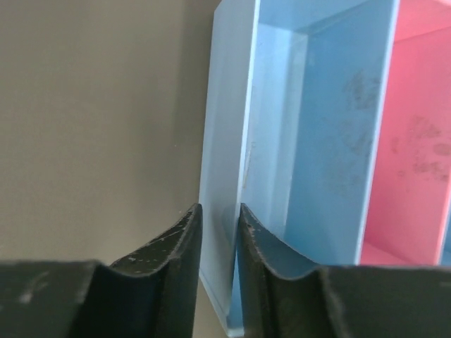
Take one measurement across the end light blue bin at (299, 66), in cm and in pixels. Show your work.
True span ≈ 9.5 cm
Edge pixels: (202, 158), (372, 172)
Span in pixels = √((372 - 202)² + (172 - 158)²) = 171 px
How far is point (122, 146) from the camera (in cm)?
16.1
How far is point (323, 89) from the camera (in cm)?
17.7
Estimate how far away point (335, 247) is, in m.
0.16
